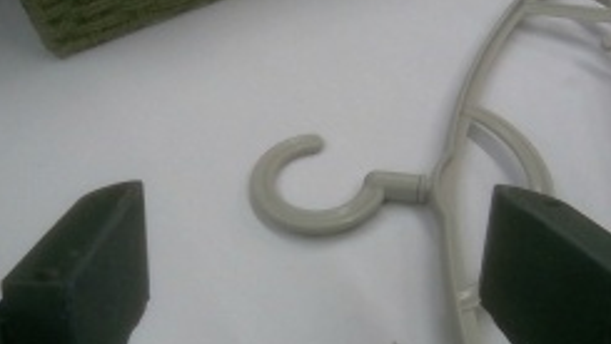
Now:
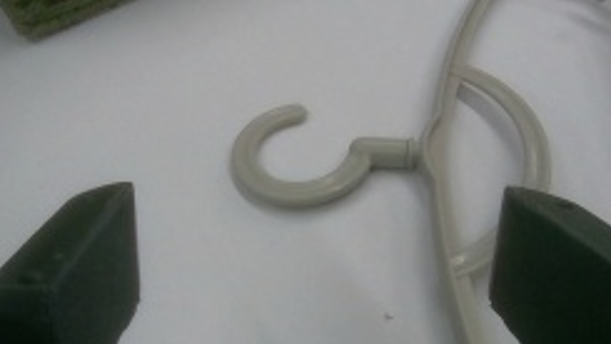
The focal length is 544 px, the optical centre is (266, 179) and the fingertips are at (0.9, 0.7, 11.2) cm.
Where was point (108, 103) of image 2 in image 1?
[131, 122]
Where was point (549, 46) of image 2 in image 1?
[557, 91]
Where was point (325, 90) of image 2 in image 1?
[342, 123]
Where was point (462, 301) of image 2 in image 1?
[467, 333]
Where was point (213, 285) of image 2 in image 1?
[228, 305]
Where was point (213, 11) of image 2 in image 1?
[235, 38]
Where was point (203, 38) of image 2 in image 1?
[225, 64]
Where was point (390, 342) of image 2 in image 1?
out of view
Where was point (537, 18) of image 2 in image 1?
[546, 63]
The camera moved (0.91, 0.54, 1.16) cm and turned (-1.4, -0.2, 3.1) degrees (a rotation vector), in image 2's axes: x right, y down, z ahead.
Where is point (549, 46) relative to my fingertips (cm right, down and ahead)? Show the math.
Same point in image 1: (557, 91)
Lens distortion: small
With the camera's turn undone = (557, 91) rotated by (1.4, 0.2, -3.1) degrees = (555, 61)
Disparity in y = 61 - 46 = 15 px
Pixels from centre = 61 - 179 = -118 px
Depth = (focal length × move down - pixels from centre × move ahead) / disparity = (544 × 0.54 - (-118) × 1.16) / 15 = (293.76 - (-136.88)) / 15 = 430.64 / 15 = 28.7 cm
Right of the camera ≈ 15.1 cm
Down from the camera ≈ -7.1 cm
Offset = (right, down, depth) - fingertips = (15.1, -7.1, 28.7) - (0.9, 0.7, 11.2) = (14.2, -7.8, 17.5) cm
Would closing now pinch that exact spot? no
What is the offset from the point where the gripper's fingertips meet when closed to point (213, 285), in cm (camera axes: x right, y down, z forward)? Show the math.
Same point in image 1: (228, 305)
Lens distortion: small
With the camera's turn undone = (228, 305) rotated by (1.4, 0.2, -3.1) degrees = (237, 293)
Disparity in x = 237 - 213 = 24 px
Pixels from centre = 237 - 266 = -29 px
Depth = (focal length × move right - pixels from centre × move ahead) / disparity = (544 × 0.91 - (-29) × 1.16) / 24 = (495.04 - (-33.64)) / 24 = 528.68 / 24 = 22.0 cm
Right of the camera = (x - centre x) × depth / focal length = (213 - 266) × 22.0 / 544 = -2.1 cm
Down from the camera = (y - centre y) × depth / focal length = (285 - 179) × 22.0 / 544 = 4.3 cm
Offset = (right, down, depth) - fingertips = (-2.1, 4.3, 22.0) - (0.9, 0.7, 11.2) = (-3.0, 3.6, 10.8) cm
Would closing now pinch that exact spot? no
